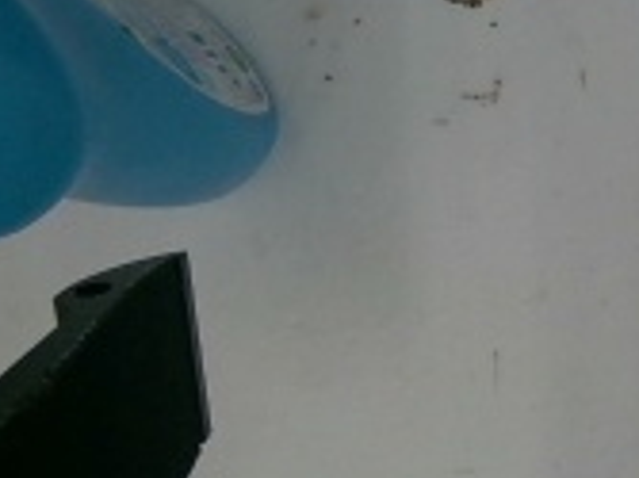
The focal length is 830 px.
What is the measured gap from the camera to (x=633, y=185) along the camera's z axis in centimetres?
27.6

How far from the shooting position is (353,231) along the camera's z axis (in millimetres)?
298

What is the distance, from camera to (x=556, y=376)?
0.289 metres

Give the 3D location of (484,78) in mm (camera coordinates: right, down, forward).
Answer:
(57, -56, 283)

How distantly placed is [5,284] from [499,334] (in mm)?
178

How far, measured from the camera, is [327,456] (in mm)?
309

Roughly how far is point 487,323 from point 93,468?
224 millimetres

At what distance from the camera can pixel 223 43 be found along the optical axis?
10.94 inches

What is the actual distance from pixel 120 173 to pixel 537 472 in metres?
0.185

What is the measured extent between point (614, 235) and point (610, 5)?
0.080 metres

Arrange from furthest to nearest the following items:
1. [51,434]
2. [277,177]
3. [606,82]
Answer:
[277,177]
[606,82]
[51,434]

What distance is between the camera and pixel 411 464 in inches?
11.94

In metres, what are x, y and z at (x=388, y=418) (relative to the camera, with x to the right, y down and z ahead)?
(0.026, 0.065, 0.303)

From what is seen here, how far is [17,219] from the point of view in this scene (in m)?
0.156

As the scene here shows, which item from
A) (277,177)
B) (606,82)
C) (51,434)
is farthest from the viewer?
(277,177)

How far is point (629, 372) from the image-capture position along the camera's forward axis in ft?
0.930

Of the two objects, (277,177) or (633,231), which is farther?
(277,177)

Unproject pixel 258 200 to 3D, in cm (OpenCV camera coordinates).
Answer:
(-2.0, -1.4, 30.4)

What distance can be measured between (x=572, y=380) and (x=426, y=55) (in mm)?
126

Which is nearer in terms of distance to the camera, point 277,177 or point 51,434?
point 51,434

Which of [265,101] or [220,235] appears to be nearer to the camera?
[265,101]

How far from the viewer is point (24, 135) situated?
150 millimetres

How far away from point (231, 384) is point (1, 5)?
0.630 feet
